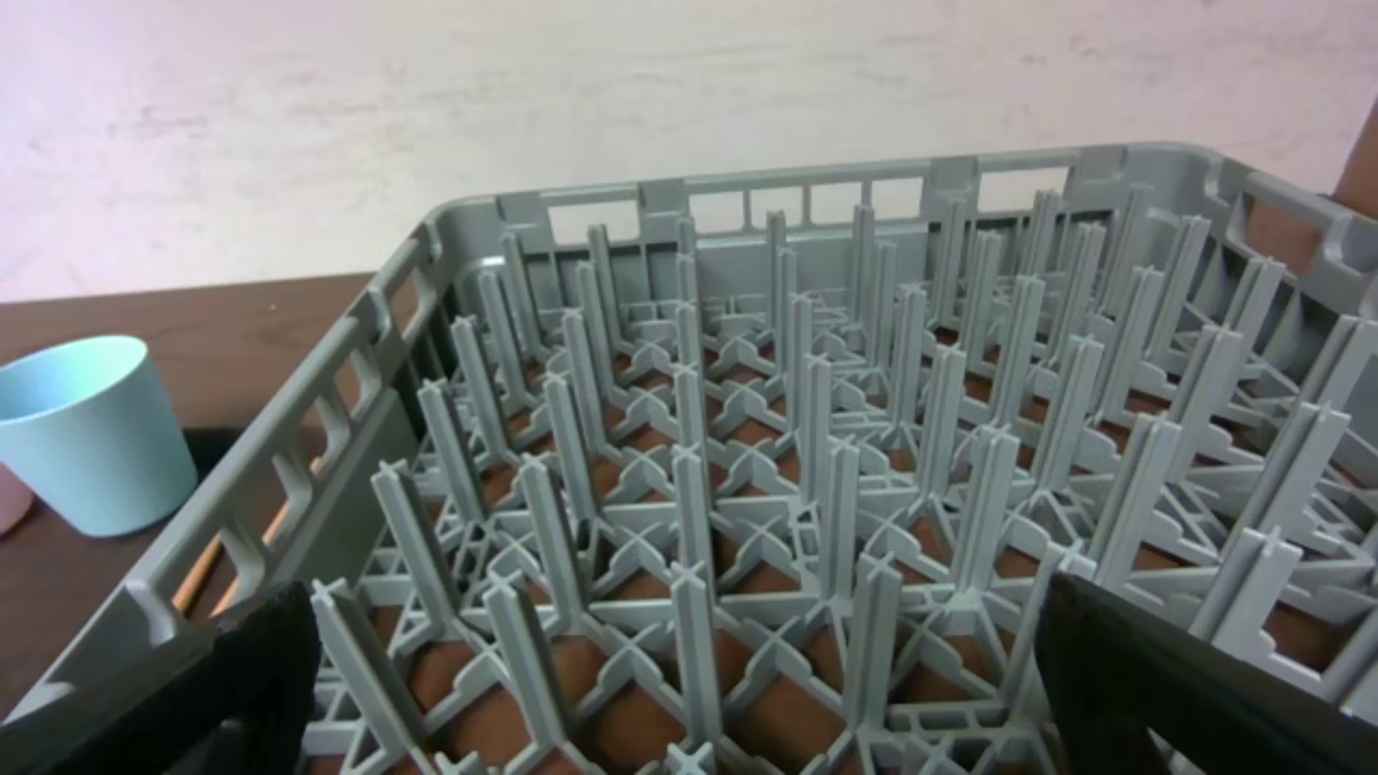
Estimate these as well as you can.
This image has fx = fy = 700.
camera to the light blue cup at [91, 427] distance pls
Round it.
12 in from the camera.
